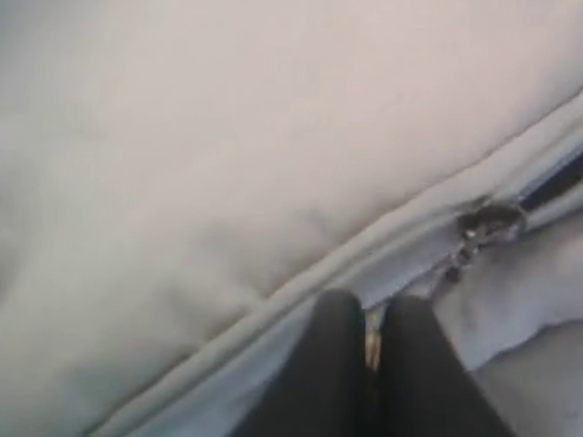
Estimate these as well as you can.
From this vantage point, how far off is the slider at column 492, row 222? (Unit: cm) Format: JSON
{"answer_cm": 17.6}
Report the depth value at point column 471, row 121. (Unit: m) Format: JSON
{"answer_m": 0.183}
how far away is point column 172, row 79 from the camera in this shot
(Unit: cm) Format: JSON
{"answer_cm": 26.7}
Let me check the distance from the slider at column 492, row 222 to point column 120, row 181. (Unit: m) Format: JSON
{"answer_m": 0.121}
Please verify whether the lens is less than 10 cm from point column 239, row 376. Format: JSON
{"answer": false}
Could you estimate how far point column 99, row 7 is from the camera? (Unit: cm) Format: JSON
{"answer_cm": 28.5}
